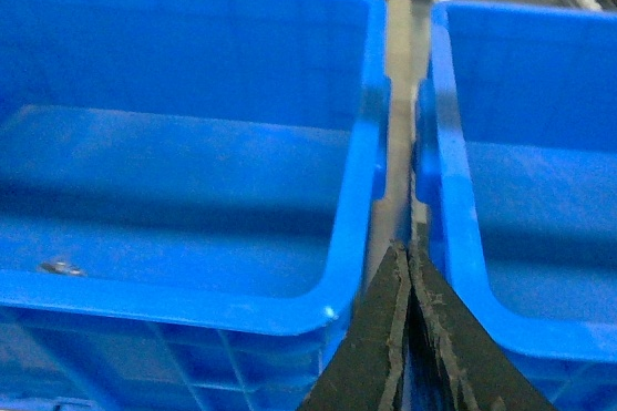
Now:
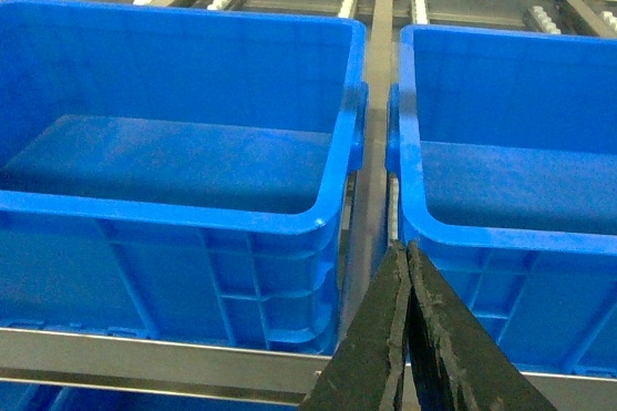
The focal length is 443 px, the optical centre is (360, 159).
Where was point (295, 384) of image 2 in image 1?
out of view
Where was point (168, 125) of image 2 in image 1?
[150, 119]
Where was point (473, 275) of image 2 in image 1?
[557, 382]
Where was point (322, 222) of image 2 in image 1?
[334, 313]
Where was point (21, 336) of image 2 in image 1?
out of view
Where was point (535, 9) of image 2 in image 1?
out of view
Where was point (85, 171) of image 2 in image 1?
[48, 175]
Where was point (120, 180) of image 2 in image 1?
[89, 187]
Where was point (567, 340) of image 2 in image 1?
out of view
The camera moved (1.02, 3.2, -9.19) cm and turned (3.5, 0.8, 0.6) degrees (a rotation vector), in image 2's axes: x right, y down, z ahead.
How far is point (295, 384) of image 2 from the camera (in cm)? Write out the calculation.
Match in image 1: out of view, so can't triangulate
Estimated depth ~ 36.6 cm
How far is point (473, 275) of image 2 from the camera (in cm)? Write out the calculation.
Match in image 1: (557, 382)
Lens distortion: small
With the camera's turn undone = (557, 382) rotated by (-3.5, -0.8, -0.6) degrees = (559, 413)
Disparity in y = 413 - 275 = 138 px
Pixels from centre = 413 - 159 = 254 px
Depth = (focal length * move down - pixels from centre * move ahead) / disparity = (443 * 3.2 - 254 * (-9.19)) / 138 = (1417.6 - (-2334.26)) / 138 = 3751.86 / 138 = 27.2 cm
